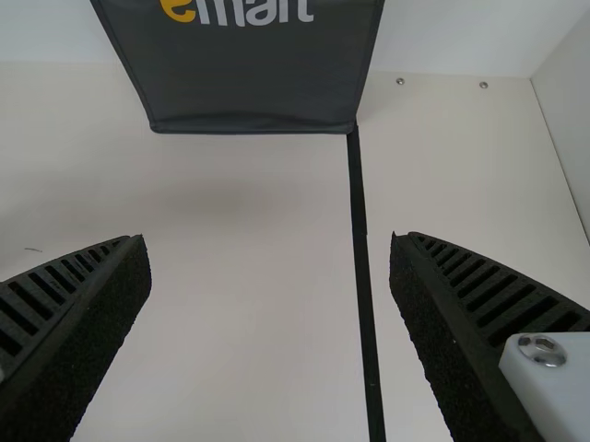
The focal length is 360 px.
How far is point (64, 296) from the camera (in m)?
0.08
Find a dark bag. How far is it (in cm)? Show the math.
Location: (216, 66)
Endpoints: (124, 66), (368, 66)
Size in pixels = 368 - 124 = 244 px
Actual size: about 28.9 cm
Distance from the camera = focal length * actual size / size in pixels = 360 * 28.9 / 244 = 42.6 cm
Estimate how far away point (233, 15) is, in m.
0.35
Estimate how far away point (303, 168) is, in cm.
51.0
